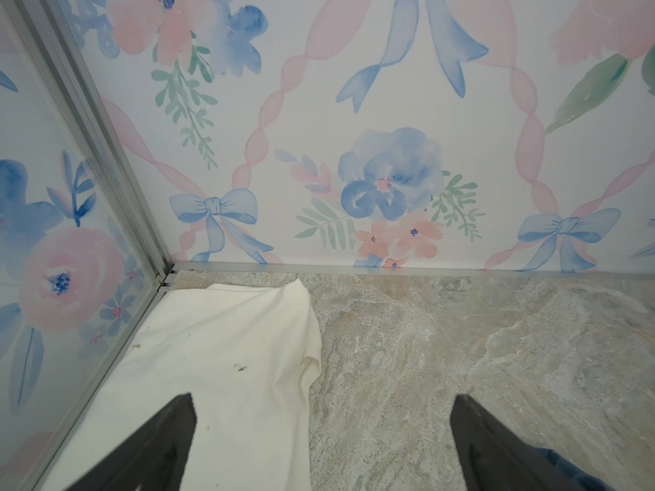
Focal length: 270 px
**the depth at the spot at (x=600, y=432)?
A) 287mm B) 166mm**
A)

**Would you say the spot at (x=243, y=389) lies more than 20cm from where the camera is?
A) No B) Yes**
B)

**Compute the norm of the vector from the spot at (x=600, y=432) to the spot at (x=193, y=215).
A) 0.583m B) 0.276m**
A)

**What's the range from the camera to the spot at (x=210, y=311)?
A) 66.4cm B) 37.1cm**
B)

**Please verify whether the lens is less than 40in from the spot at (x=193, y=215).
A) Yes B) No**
A)

